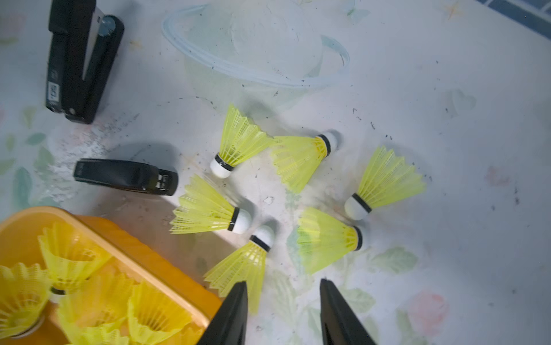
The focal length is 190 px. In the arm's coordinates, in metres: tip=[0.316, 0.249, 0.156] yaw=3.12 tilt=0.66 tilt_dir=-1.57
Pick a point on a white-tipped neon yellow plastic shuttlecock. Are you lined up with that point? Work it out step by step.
White-tipped neon yellow plastic shuttlecock: at (205, 212)
Spot straight below the gripper: (279, 246)
Error right in the image ≈ -0.085 m
Error up in the image ≈ 0.037 m
Image right, in the arm's axes = (cos(yaw), sin(yaw)) = (cos(3.12), sin(3.12)) = (-1.000, 0.022)
Image up, in the arm's axes = (-sin(yaw), cos(yaw)) = (-0.022, -1.000)
Move = error right · image right + error up · image up = -0.085 · (-1.000, 0.022) + 0.037 · (-0.022, -1.000) = (0.084, -0.039) m
Goal = tip + move = (0.316, 0.249) + (0.084, -0.039) = (0.400, 0.210) m
Distance to move = √(0.084² + (-0.039)²) = 0.093 m
Lined up (within 0.02 m)? 0.093 ≥ 0.02, so no
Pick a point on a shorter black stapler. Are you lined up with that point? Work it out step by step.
Shorter black stapler: at (125, 175)
Spot straight below the gripper: (279, 246)
Error right in the image ≈ -0.170 m
Error up in the image ≈ 0.073 m
Image right, in the arm's axes = (cos(yaw), sin(yaw)) = (cos(3.12), sin(3.12)) = (-1.000, 0.022)
Image up, in the arm's axes = (-sin(yaw), cos(yaw)) = (-0.022, -1.000)
Move = error right · image right + error up · image up = -0.170 · (-1.000, 0.022) + 0.073 · (-0.022, -1.000) = (0.168, -0.077) m
Goal = tip + move = (0.316, 0.249) + (0.168, -0.077) = (0.484, 0.172) m
Distance to move = √(0.168² + (-0.077)²) = 0.185 m
Lined up (within 0.02 m)? 0.185 ≥ 0.02, so no
